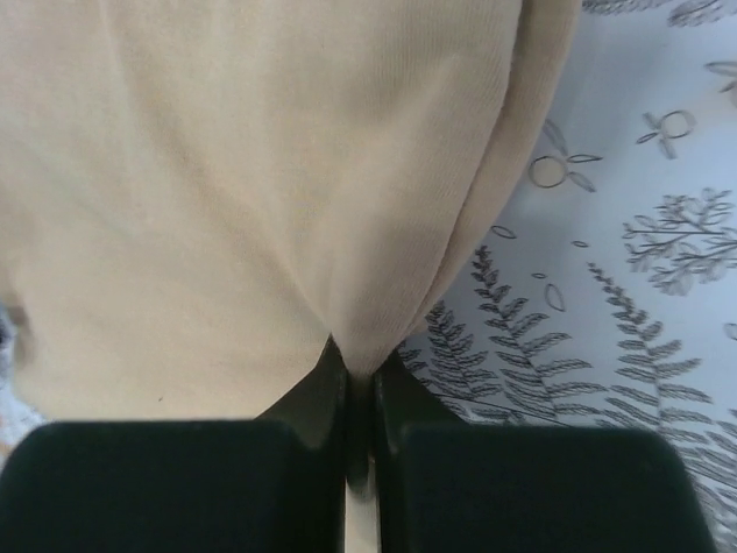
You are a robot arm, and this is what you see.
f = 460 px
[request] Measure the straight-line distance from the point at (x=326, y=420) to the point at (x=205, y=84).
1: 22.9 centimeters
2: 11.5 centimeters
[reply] 2
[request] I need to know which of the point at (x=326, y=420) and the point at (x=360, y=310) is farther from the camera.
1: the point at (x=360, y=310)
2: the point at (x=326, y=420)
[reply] 1
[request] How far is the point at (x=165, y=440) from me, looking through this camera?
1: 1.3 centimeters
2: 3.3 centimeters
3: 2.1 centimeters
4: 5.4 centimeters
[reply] 2
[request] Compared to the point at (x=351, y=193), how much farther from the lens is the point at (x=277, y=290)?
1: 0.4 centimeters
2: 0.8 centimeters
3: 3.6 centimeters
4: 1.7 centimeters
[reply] 3
